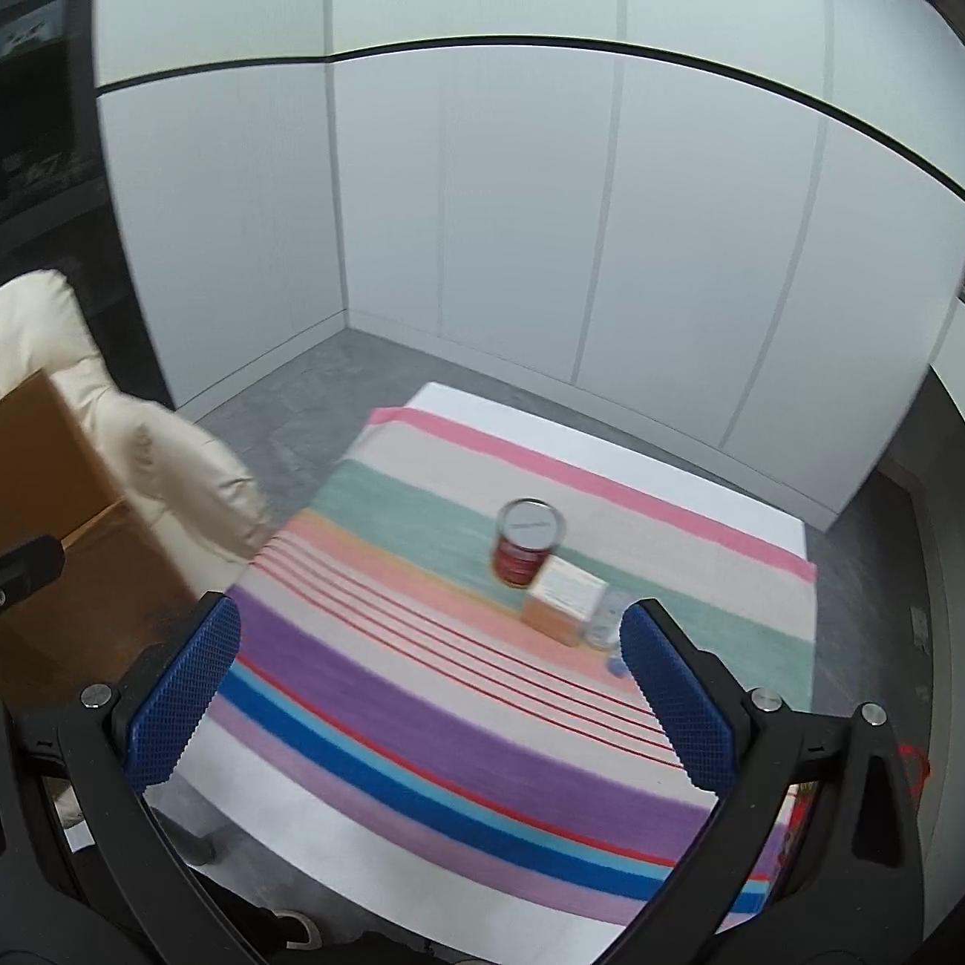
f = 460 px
**Question:** How wide must the gripper open to fit around the red can? Roughly is fine.
**Answer:** Maybe 5 centimeters.

**Question:** Need the red can's length. Roughly is fine.
**Answer:** close to 8 centimeters

**Question:** Range to the red can? Roughly is fine.
**Answer:** Maybe 37 centimeters.

**Question:** Measure the straight-line distance from the striped cloth at column 390, row 678 to the red can at column 530, row 527. Roughly is fine.
**Answer:** Looks like 17 centimeters.

